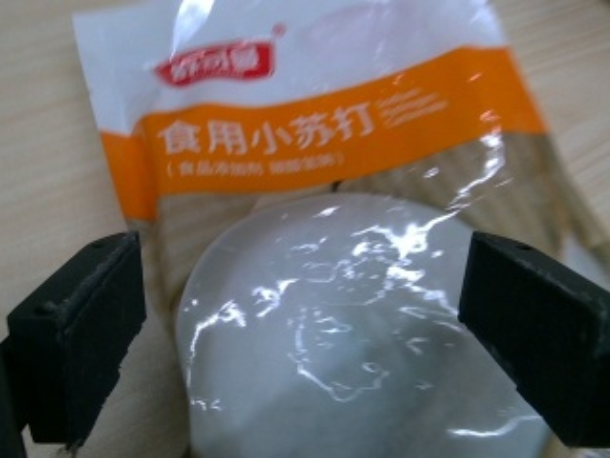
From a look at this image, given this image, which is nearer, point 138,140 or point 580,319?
point 580,319

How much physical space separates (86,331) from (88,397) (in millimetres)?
12

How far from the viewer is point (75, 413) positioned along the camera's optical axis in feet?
0.199

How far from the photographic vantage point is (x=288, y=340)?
0.096 meters

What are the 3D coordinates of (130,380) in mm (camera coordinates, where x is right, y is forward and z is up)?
(-50, 113, -43)

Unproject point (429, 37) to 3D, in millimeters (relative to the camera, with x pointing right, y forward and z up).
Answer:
(44, 150, 68)

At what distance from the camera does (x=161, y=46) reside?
153 millimetres

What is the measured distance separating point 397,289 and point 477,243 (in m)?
0.026

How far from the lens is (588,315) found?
68 mm

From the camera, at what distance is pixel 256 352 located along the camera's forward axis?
0.093 m

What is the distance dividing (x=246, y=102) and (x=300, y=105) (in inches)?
0.73

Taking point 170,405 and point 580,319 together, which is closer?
point 580,319

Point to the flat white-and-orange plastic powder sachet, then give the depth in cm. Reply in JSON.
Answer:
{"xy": [321, 172], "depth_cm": 13.0}

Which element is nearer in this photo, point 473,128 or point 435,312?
point 435,312

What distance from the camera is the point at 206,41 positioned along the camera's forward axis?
0.156 metres

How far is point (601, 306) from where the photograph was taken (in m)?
0.068

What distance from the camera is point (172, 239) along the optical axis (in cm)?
10.7

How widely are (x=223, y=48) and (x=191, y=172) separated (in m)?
0.063
